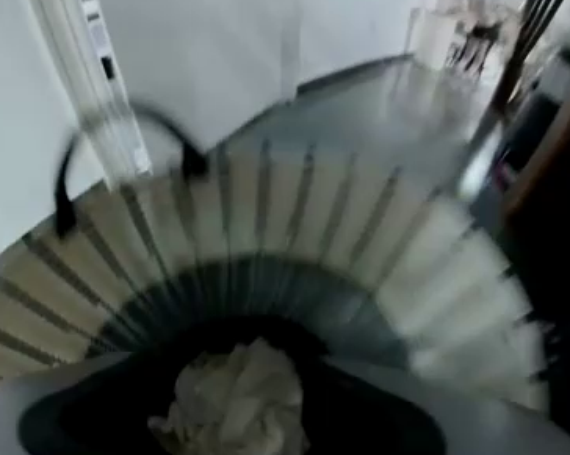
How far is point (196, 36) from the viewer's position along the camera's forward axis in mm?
593

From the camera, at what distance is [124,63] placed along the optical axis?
1.463 feet

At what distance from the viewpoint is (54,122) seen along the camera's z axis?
0.438 metres

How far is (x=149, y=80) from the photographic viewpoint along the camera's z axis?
534 millimetres

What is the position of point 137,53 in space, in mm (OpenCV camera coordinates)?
(-352, -466, 463)

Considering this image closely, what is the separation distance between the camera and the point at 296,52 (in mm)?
1110

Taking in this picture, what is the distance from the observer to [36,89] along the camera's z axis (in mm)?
357

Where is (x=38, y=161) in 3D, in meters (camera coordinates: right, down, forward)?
(-0.688, -0.214, 0.441)

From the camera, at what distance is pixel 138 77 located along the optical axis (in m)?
0.501

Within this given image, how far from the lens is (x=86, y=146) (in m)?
0.556

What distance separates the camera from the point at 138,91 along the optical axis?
1.712 ft

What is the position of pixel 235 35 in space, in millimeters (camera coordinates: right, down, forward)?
(-139, -698, 722)
